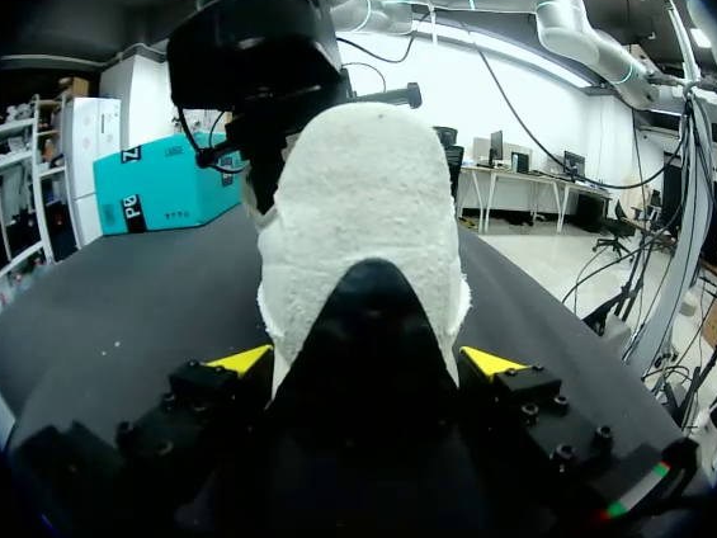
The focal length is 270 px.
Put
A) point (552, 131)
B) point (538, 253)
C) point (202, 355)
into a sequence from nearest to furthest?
point (202, 355) → point (538, 253) → point (552, 131)

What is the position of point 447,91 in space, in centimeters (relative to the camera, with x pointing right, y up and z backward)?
(110.7, 220.3, -267.5)

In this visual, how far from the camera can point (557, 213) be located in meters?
3.301

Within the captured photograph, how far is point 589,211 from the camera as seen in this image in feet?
9.366

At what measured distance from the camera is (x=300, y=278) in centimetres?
7.9

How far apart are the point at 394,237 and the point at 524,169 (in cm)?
366.6

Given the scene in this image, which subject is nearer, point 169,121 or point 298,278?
point 298,278

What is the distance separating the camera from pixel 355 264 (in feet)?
0.239

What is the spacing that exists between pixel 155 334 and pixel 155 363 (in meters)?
0.032

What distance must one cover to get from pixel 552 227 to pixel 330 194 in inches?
166.95

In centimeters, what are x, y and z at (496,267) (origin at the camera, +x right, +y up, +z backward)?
(13.9, 0.1, -24.5)

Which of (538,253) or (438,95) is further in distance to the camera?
(438,95)

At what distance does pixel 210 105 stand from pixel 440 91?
3512 mm

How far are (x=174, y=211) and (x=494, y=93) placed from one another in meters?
3.826

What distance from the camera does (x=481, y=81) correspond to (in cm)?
257.8

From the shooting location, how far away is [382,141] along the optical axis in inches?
2.84

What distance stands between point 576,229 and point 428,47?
3426mm

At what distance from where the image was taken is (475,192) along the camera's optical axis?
10.349 ft

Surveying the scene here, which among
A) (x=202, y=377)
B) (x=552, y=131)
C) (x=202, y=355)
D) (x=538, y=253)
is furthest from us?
(x=552, y=131)

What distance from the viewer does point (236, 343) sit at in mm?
146

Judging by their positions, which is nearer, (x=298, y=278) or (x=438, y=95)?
(x=298, y=278)

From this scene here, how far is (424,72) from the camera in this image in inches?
100.90

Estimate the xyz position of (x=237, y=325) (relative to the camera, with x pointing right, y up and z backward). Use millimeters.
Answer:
(-79, -38, -162)
